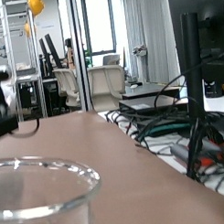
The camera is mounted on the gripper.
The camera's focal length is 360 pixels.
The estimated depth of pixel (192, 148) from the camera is 73.8 cm.
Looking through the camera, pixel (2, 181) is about 13.5 cm away.
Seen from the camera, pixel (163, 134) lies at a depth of 105.9 cm.
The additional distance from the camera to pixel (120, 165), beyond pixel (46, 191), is 67.4 cm.
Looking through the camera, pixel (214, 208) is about 56.8 cm away.
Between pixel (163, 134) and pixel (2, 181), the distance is 94.3 cm.
